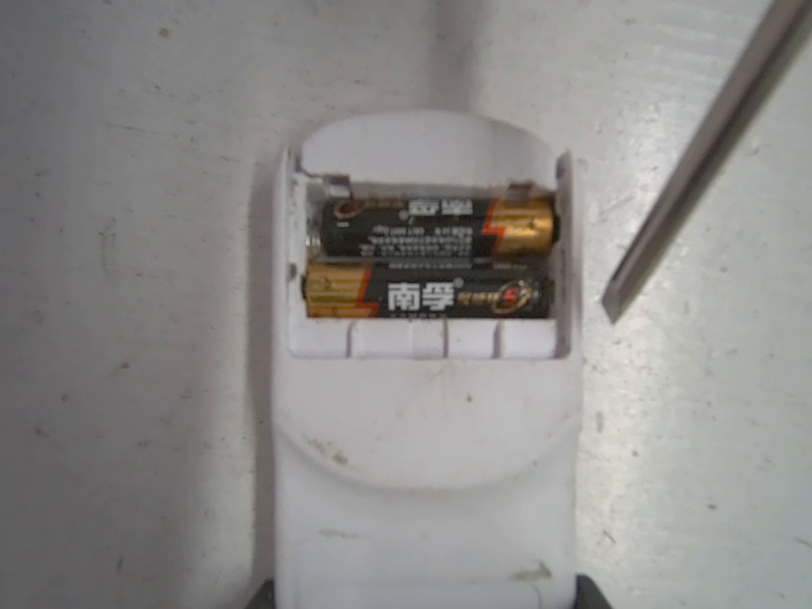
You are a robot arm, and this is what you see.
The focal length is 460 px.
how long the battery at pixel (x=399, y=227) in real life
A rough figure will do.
4 cm.

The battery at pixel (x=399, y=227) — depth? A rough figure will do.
9 cm.

